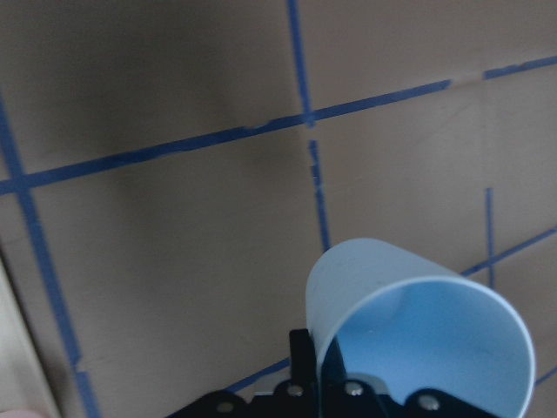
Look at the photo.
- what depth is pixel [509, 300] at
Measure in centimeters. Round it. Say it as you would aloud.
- Fifty-seven centimetres.
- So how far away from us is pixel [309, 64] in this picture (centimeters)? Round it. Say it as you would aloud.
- Thirty-seven centimetres.
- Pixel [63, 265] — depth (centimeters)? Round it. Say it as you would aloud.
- Thirty-one centimetres.
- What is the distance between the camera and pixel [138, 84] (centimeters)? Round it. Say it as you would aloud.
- Thirty-one centimetres.
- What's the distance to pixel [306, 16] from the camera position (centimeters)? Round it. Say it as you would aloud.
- Thirty-six centimetres.
